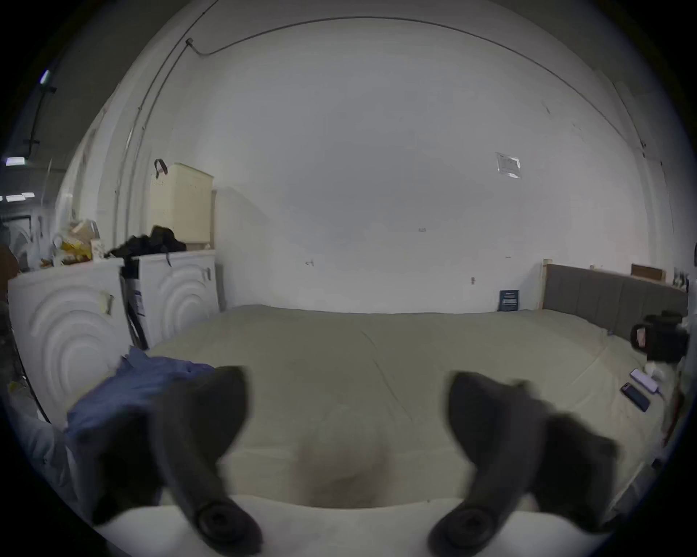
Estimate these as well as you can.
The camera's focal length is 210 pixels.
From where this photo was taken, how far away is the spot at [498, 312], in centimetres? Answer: ~102.6 centimetres
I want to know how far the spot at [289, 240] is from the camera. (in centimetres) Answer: ~116.0 centimetres
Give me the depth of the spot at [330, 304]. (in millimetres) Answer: ~1189 millimetres
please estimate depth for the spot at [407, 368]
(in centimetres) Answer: ~54.3 centimetres
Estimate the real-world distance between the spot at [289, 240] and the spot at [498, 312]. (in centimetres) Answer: ~133.1 centimetres
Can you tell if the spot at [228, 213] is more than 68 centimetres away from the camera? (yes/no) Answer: yes
